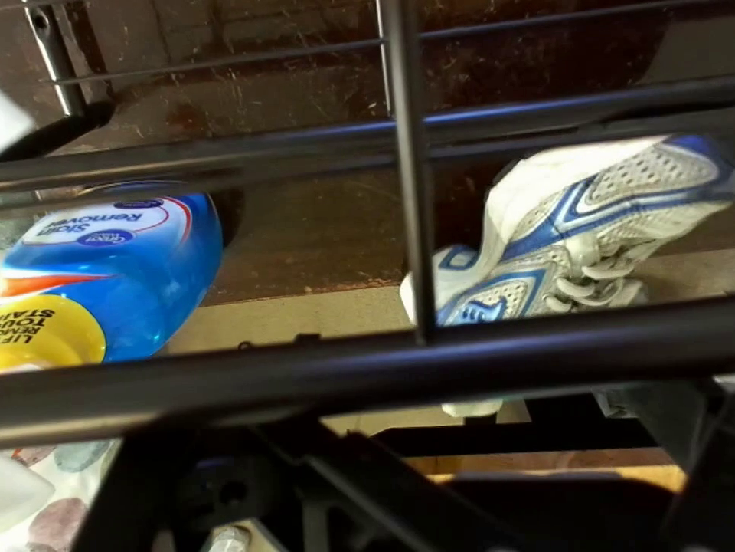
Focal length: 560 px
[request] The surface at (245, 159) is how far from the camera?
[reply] around 252 mm
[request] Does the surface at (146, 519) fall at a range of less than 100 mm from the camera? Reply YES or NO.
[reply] YES
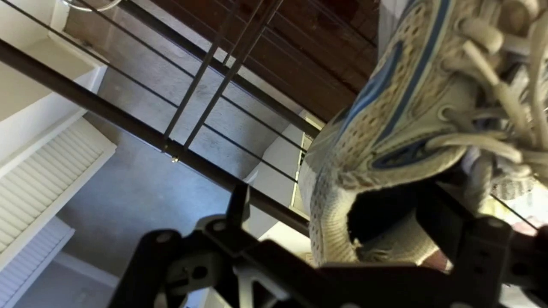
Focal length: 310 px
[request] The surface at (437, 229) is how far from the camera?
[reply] around 141 mm
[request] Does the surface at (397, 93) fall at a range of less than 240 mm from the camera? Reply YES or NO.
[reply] YES
